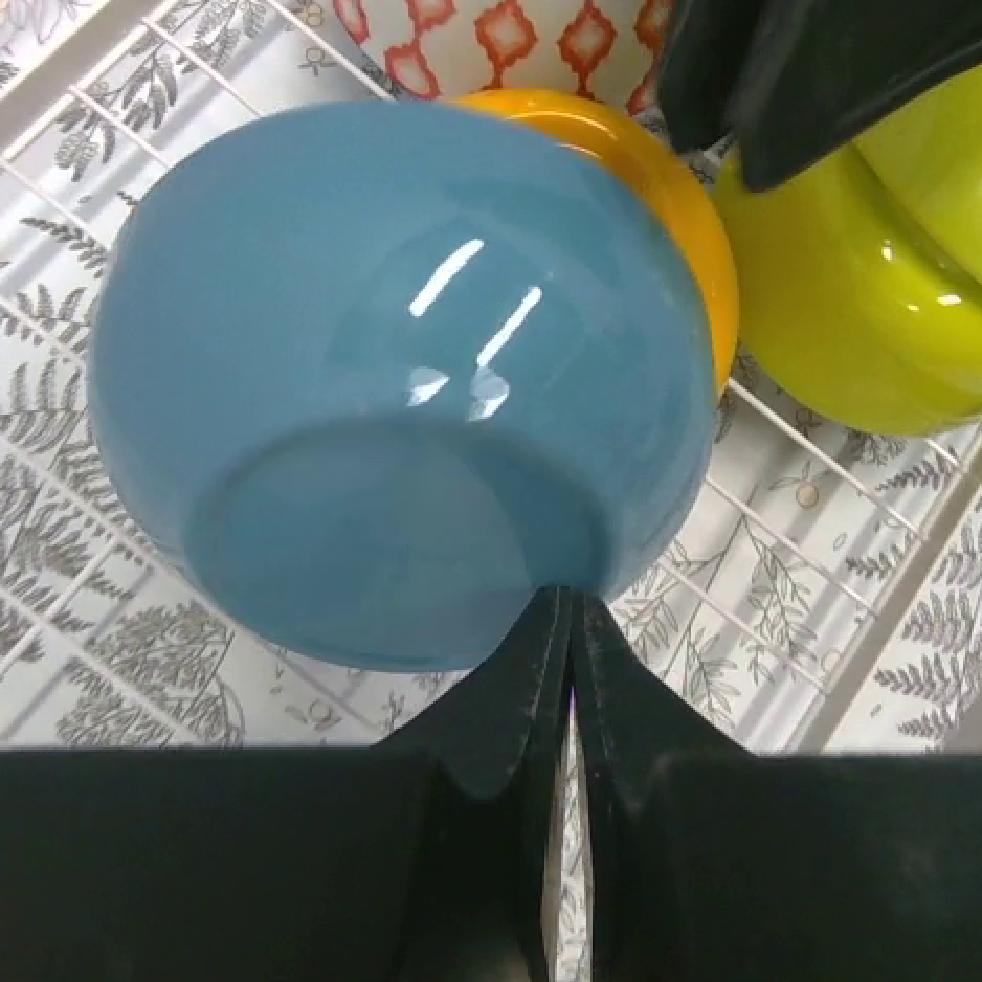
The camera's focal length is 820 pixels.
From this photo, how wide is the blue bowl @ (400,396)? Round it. About 10 centimetres
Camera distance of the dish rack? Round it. About 23 centimetres
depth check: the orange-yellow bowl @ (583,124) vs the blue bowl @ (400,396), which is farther The orange-yellow bowl
